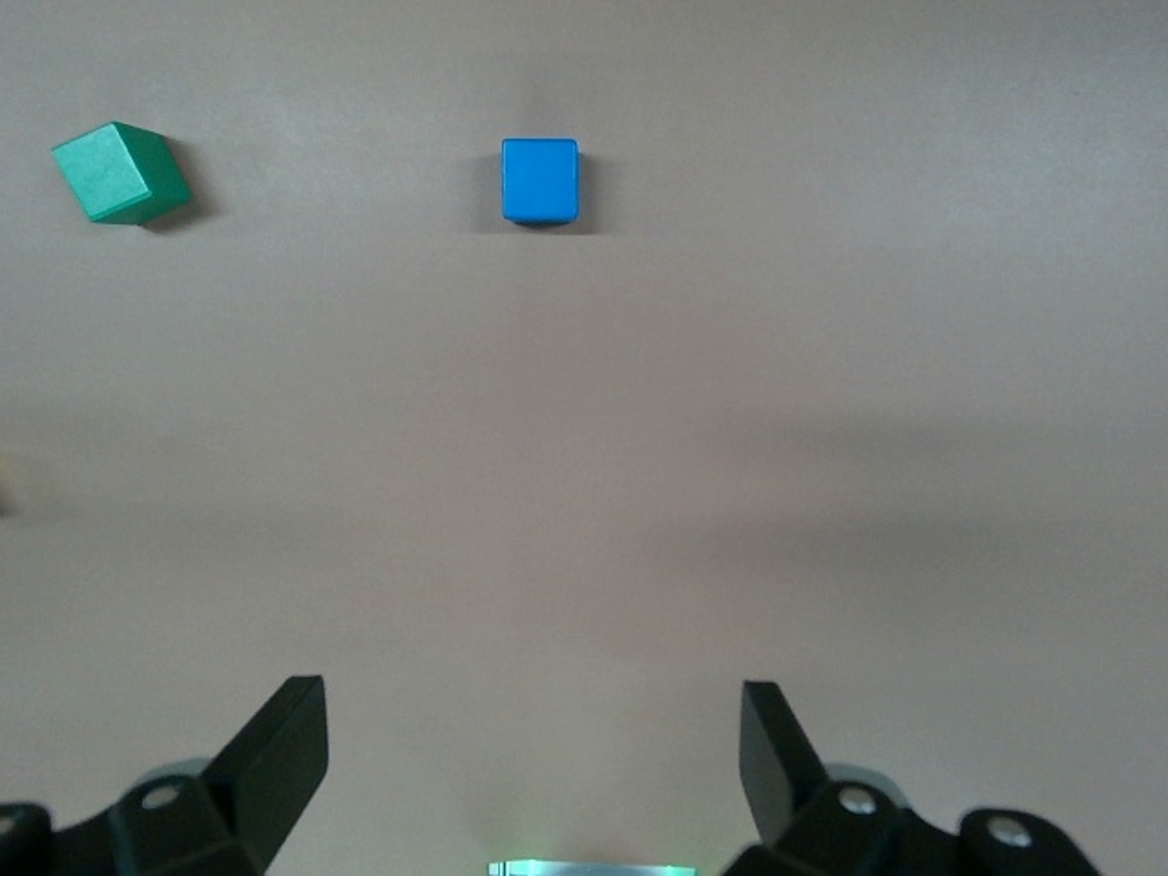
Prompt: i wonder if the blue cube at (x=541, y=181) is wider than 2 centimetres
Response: Yes

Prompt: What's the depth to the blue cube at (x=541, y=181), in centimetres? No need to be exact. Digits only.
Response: 45

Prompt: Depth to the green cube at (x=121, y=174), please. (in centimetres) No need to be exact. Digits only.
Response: 46

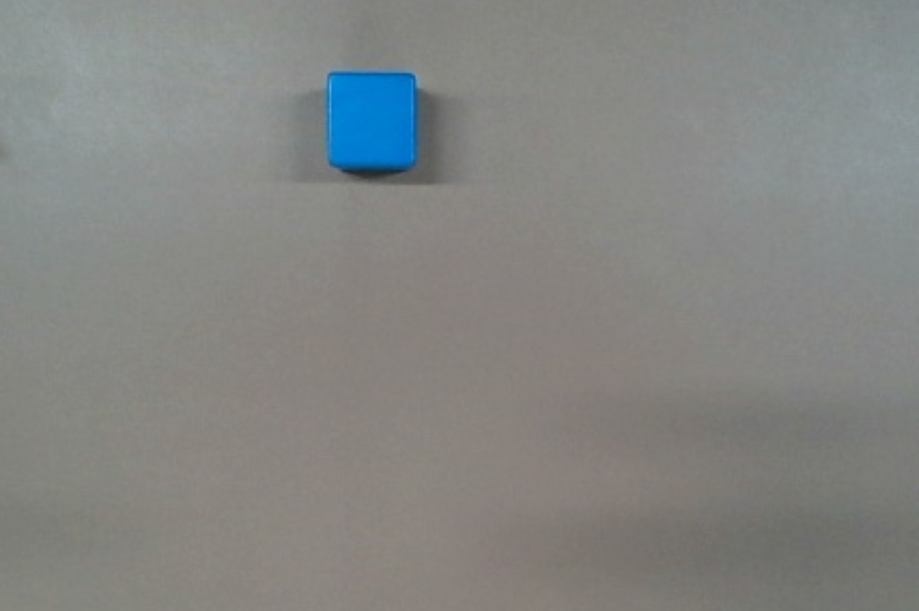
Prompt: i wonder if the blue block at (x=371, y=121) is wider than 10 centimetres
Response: No

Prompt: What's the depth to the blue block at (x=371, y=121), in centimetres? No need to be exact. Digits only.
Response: 46

